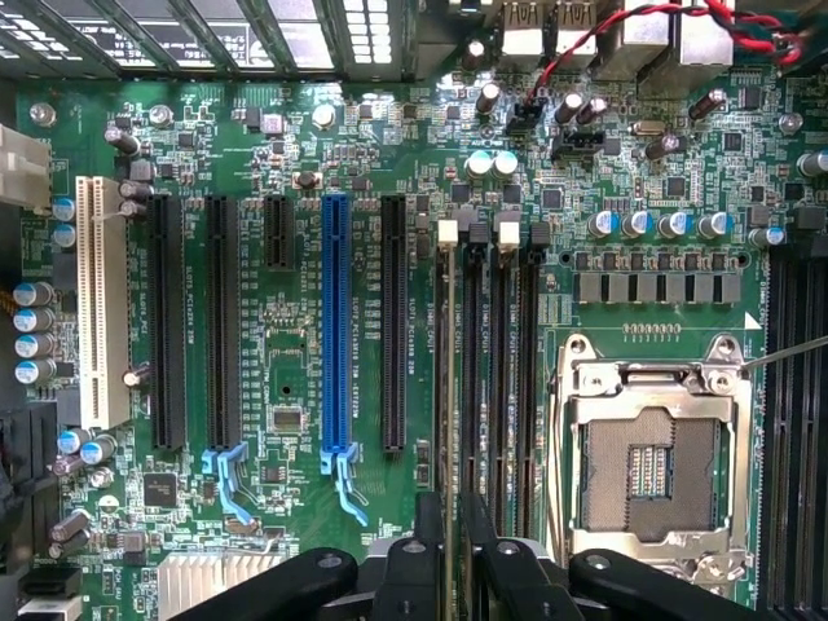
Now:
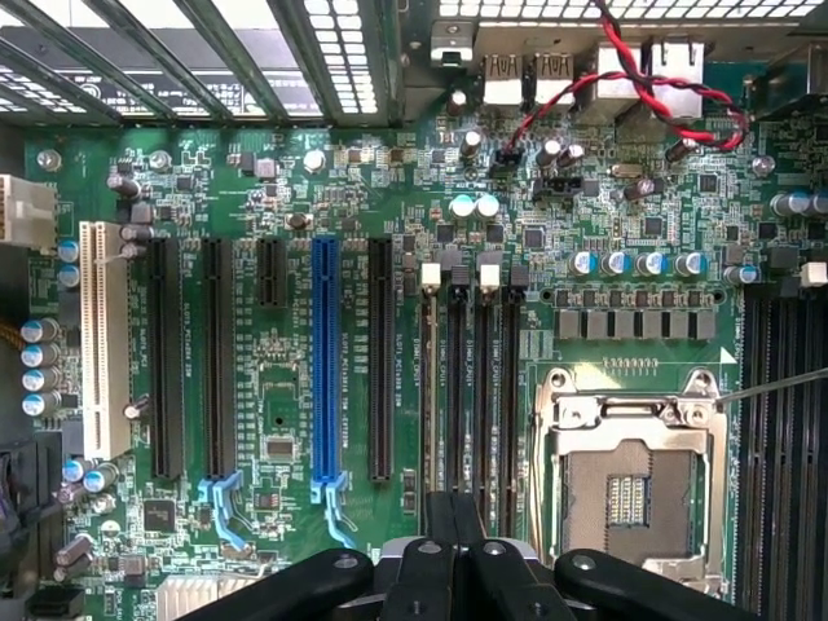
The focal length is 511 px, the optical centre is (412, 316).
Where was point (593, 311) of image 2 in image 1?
[614, 274]
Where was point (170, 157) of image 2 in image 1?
[171, 111]
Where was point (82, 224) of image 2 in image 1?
[78, 179]
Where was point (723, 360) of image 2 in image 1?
[748, 326]
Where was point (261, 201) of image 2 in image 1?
[268, 158]
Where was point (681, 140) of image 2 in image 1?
[706, 95]
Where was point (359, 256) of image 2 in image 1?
[370, 217]
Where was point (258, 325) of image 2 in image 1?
[264, 289]
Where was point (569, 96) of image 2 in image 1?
[594, 40]
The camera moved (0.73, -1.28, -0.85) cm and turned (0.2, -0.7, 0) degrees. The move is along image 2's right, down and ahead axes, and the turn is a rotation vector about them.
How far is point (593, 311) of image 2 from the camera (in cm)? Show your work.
Same point in image 1: (614, 274)
Lens distortion: small
With the camera's turn undone = (614, 274) rotated by (-0.2, 0.7, 0) degrees = (621, 276)
Disparity in y = 276 - 311 = -35 px
Pixels from centre = 276 - 316 = -40 px
Depth = (focal length * move down - pixels from centre * move ahead) / disparity = (511 * (-1.28) - (-40) * (-0.85)) / (-35) = (-654.08 - 34) / (-35) = -688.08 / (-35) = 19.7 cm
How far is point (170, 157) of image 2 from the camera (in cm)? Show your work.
Same point in image 1: (171, 111)
Lens distortion: small
With the camera's turn undone = (171, 111) rotated by (-0.2, 0.7, 0) degrees = (179, 114)
Disparity in y = 114 - 157 = -43 px
Pixels from centre = 114 - 316 = -202 px
Depth = (focal length * move down - pixels from centre * move ahead) / disparity = (511 * (-1.28) - (-202) * (-0.85)) / (-43) = (-654.08 - 171.7) / (-43) = -825.78 / (-43) = 19.2 cm
